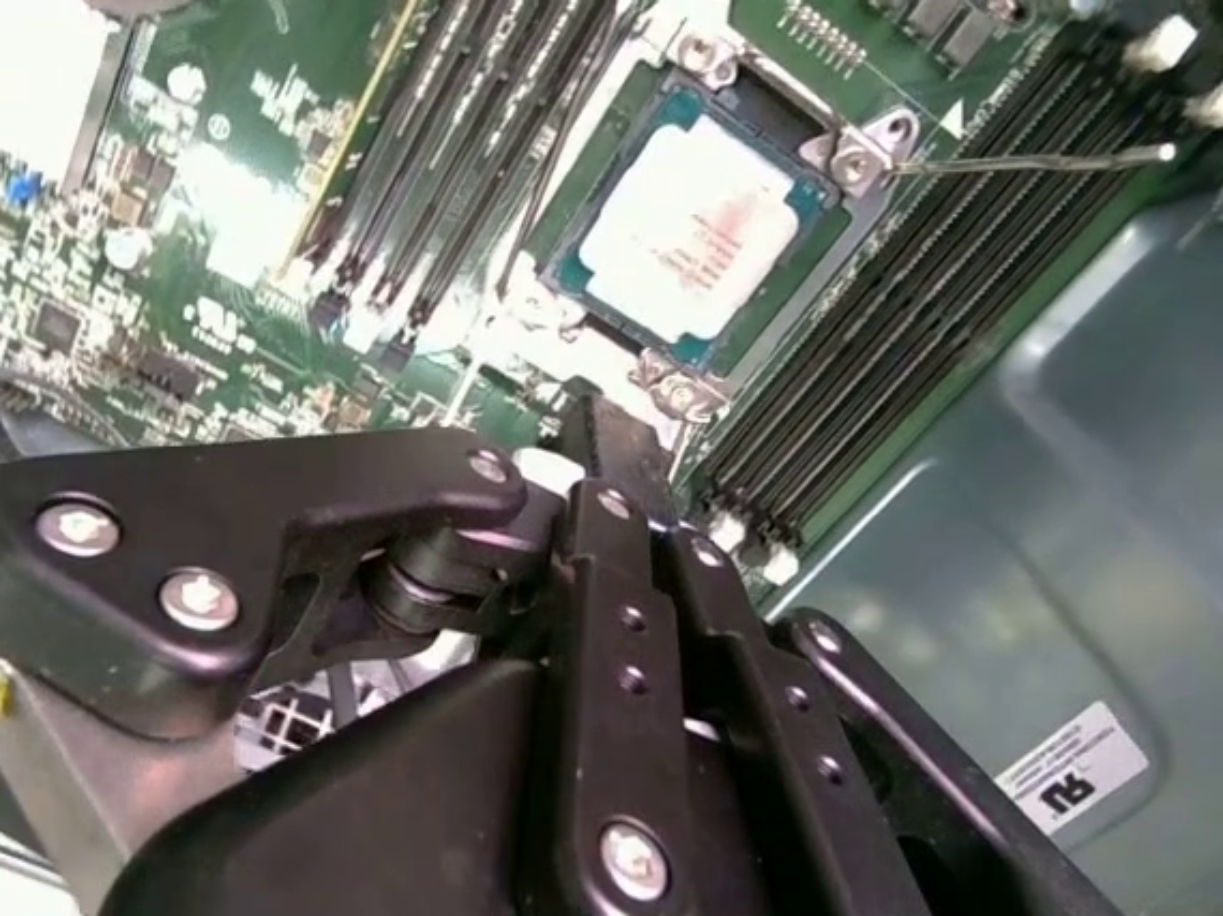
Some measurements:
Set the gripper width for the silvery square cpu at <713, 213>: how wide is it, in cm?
4.7 centimetres, roughly.
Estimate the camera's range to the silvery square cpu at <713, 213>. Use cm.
Looks like 20.6 centimetres.
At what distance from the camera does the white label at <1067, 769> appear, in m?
The depth is 0.156 metres.
